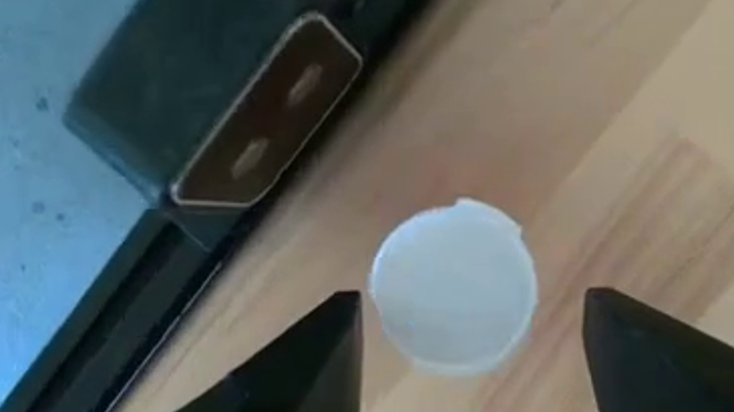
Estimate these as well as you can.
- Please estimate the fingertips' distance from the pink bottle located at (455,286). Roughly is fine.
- 1cm
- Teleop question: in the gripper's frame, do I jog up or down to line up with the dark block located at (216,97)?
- up
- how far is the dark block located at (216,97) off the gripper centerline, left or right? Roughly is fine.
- 4cm left
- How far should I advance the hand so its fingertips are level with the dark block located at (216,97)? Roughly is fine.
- 1cm
